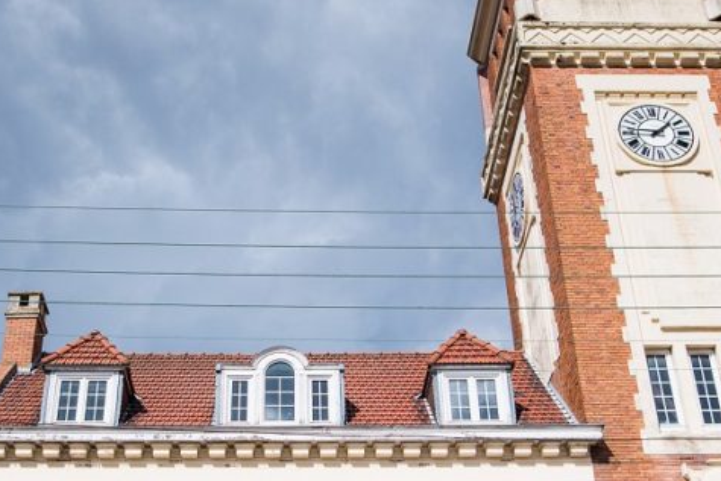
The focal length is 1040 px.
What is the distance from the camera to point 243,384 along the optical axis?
21.3 m

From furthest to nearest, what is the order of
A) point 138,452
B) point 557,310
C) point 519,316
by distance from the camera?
point 519,316 → point 557,310 → point 138,452

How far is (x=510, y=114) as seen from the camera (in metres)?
28.2

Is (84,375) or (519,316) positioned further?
(519,316)

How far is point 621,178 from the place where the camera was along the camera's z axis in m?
24.4

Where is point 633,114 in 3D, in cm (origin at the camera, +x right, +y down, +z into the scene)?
(640, -290, 2572)

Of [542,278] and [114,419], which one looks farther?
[542,278]

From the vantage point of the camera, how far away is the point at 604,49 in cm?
2647

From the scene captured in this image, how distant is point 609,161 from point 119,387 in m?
12.2

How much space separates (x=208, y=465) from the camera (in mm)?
19208

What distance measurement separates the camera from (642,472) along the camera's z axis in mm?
19793

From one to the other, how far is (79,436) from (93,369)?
2.19 metres

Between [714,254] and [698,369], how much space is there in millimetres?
2897

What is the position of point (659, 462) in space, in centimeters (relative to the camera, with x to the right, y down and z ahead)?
(565, 424, 1999)

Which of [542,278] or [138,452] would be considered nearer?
[138,452]

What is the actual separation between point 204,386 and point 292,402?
2.50m

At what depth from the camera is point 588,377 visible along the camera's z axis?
21.1 m

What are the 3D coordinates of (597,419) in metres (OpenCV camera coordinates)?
(4.60, 3.53, 20.51)

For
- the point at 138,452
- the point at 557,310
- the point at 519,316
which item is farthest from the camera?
the point at 519,316

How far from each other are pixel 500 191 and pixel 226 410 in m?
12.9

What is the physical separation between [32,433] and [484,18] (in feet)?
64.8

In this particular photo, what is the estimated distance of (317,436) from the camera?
19.3 metres

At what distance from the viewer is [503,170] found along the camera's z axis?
98.6ft
